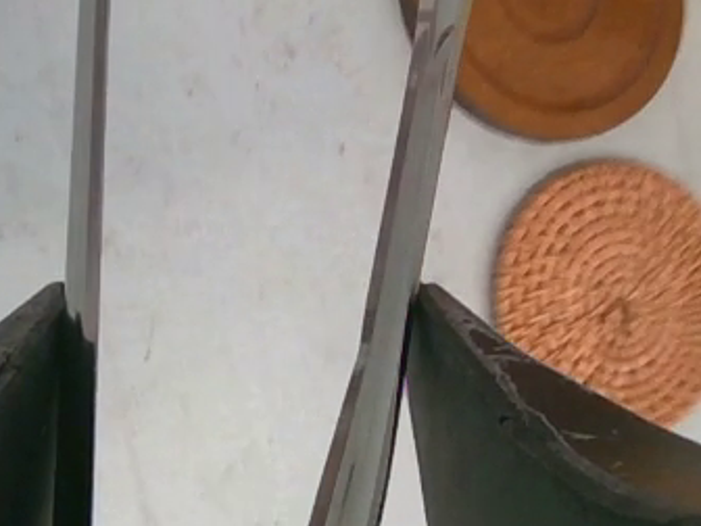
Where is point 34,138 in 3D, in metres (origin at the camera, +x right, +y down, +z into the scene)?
(-0.095, -0.037, 0.258)

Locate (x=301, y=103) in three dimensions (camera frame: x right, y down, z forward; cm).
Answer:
(-1.7, -5.2, 29.0)

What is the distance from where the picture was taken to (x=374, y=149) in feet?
0.984

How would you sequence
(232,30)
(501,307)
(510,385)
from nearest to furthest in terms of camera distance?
(510,385) → (232,30) → (501,307)

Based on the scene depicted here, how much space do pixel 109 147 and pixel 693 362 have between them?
8.79 inches

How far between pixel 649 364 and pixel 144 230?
0.612 feet

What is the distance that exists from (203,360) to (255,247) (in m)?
0.039

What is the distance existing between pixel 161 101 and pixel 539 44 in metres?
0.133

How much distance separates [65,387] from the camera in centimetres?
12.9

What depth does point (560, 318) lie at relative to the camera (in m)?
0.321

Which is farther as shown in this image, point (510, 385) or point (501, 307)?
point (501, 307)

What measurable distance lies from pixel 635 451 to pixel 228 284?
0.676 feet

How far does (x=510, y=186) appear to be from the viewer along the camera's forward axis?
0.319 m

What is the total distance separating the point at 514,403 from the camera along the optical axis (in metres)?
0.097

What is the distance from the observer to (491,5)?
307 millimetres

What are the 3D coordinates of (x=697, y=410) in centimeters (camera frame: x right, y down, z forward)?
(12.7, 5.3, 35.0)

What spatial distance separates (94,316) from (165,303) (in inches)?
0.86

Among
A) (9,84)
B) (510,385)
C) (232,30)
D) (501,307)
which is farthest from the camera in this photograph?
(501,307)

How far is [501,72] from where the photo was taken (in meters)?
0.308

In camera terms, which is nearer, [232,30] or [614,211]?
[232,30]

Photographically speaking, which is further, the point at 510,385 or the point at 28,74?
the point at 28,74

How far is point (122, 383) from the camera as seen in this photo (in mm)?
270

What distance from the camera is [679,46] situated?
334mm
